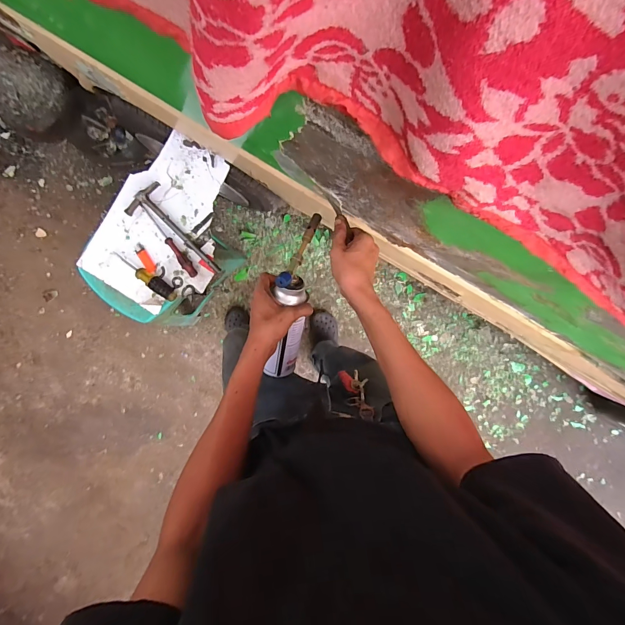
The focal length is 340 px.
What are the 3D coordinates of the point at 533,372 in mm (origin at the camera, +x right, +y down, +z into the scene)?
(899, 241, 1467)

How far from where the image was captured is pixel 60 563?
54.38 inches

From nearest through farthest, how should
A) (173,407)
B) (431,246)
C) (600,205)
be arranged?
1. (600,205)
2. (431,246)
3. (173,407)

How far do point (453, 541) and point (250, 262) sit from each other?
3.692 ft

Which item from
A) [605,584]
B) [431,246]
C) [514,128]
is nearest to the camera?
[605,584]

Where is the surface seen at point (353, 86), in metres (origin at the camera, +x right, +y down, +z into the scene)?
(0.035, -0.198, 0.295)

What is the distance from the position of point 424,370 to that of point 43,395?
4.769 ft

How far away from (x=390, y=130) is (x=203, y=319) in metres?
1.111

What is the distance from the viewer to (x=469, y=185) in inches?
12.16

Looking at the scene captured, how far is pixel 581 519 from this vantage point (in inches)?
10.95

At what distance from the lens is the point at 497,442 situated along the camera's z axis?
1.494m

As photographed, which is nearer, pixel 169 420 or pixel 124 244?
pixel 124 244

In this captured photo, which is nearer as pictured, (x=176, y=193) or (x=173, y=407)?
(x=176, y=193)

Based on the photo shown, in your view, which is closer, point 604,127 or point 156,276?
point 604,127

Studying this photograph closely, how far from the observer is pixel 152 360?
128.9 centimetres

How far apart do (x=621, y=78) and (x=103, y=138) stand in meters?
1.398

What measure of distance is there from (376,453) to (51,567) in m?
1.796

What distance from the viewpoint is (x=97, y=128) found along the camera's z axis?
1130 mm

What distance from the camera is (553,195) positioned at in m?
0.307

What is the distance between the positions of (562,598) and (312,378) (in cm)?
115.6

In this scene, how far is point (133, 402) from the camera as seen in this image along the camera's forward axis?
51.37 inches

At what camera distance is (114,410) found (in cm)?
130.9

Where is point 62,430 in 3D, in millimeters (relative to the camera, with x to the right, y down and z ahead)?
(-981, 460, 1306)
